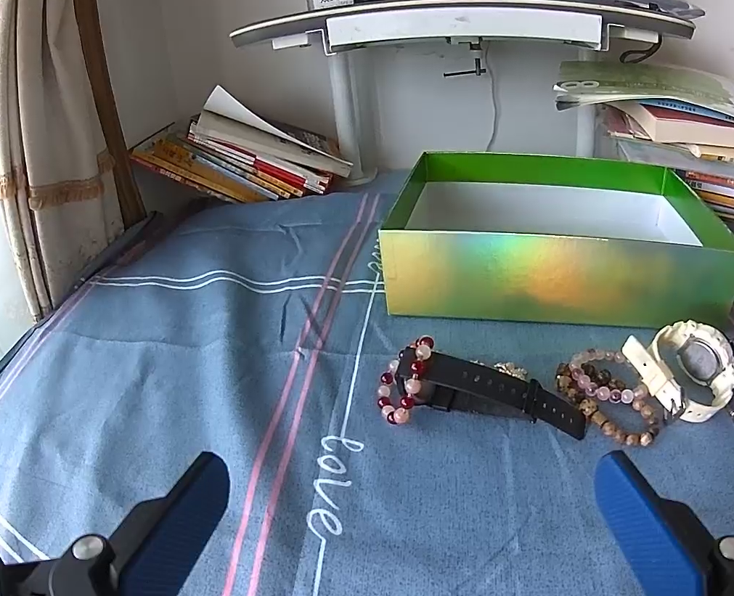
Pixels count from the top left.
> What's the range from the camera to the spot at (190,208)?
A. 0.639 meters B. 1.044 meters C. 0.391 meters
A
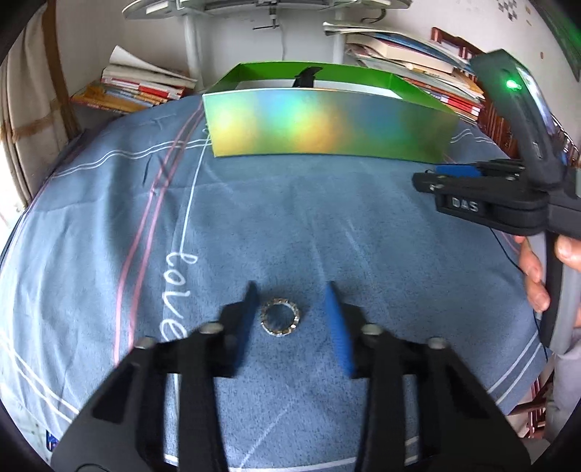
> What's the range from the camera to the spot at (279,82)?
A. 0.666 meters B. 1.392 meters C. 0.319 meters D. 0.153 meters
C
